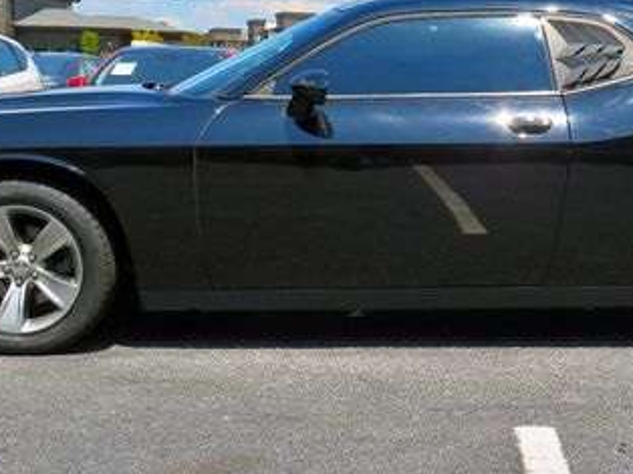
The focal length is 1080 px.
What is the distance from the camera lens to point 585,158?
4350mm

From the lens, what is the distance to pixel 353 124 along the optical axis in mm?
4413

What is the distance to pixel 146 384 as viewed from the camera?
4.29 m

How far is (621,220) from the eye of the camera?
14.5 ft

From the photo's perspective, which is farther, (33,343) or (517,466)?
(33,343)

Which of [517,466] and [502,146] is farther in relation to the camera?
[502,146]

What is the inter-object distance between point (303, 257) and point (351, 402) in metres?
0.72

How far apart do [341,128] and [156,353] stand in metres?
1.27

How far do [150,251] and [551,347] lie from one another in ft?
5.87

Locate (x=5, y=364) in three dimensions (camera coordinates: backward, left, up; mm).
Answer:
(-4620, 1281, -524)

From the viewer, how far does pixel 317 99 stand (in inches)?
169

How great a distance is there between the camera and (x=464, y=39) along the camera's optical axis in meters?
4.54

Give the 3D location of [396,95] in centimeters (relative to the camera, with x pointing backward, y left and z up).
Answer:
(-448, -33, 59)

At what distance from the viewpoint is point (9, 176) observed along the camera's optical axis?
4.67m

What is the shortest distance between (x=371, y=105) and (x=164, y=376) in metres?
1.38

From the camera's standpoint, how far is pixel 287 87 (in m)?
4.50

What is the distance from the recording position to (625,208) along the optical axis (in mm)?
4406

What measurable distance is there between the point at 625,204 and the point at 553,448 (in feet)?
4.38

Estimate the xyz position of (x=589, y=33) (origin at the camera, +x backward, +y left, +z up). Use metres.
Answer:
(-4.53, -1.17, 0.88)

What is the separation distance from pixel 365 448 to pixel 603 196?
5.20 feet
